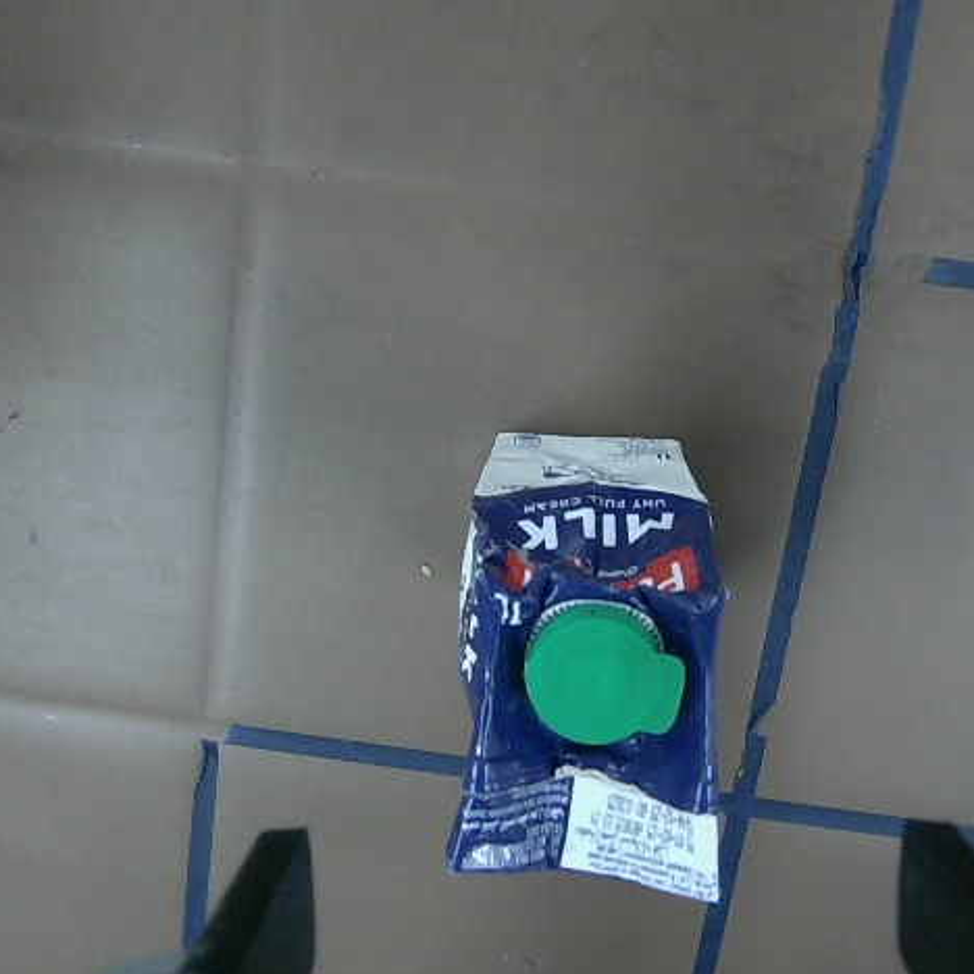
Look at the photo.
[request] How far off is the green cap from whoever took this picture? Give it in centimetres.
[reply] Around 21.4 centimeters.
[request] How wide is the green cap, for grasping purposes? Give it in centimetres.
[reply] Around 3.5 centimeters.
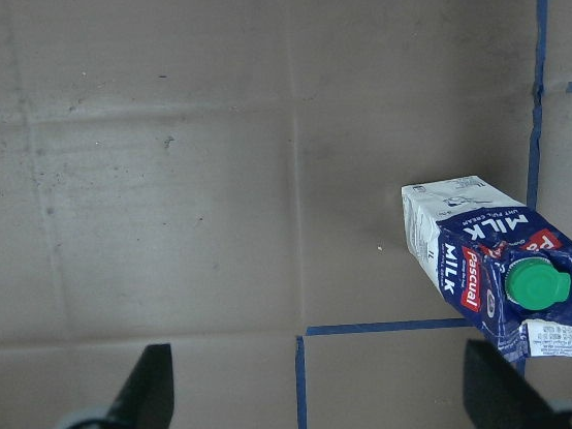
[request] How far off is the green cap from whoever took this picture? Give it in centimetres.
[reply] Around 29.0 centimeters.
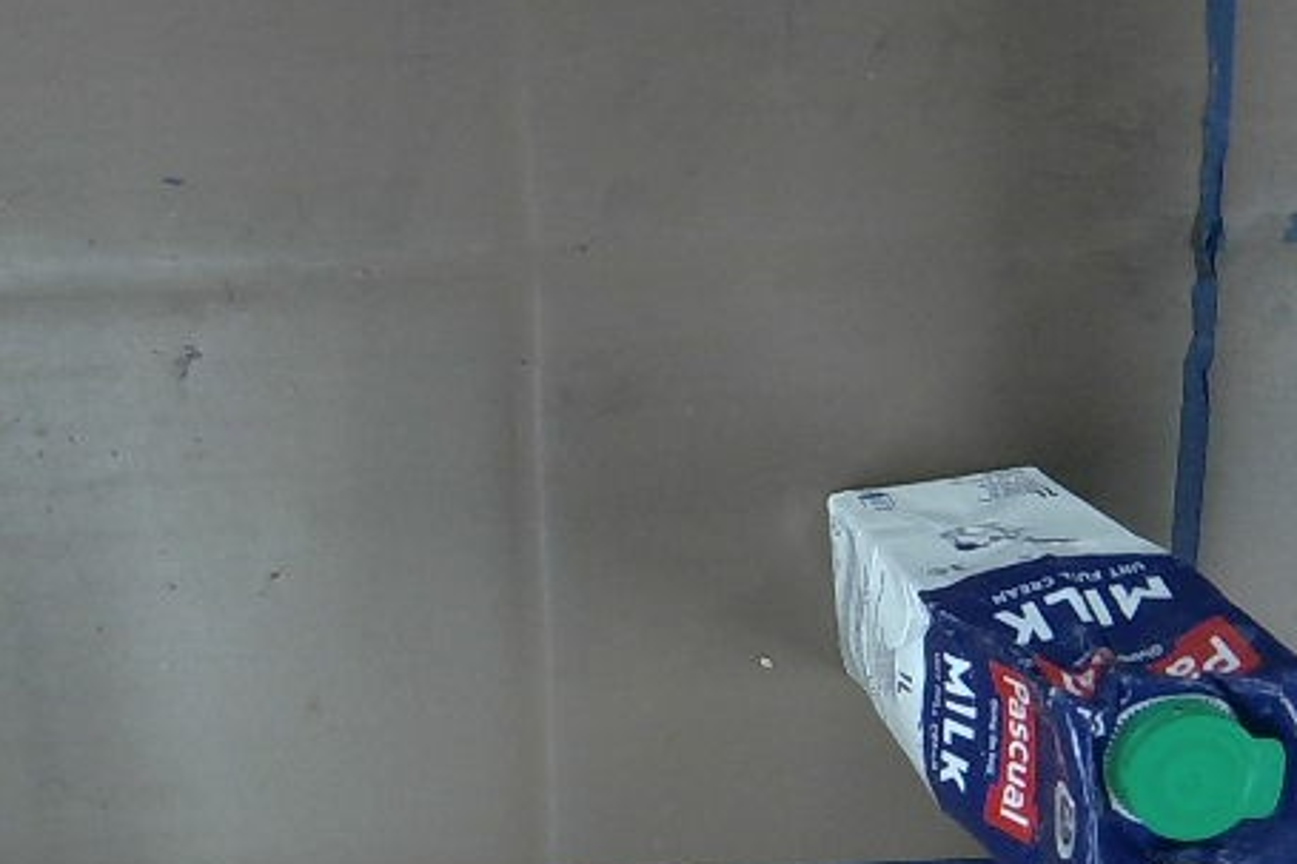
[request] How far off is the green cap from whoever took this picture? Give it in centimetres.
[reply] Around 29.1 centimeters.
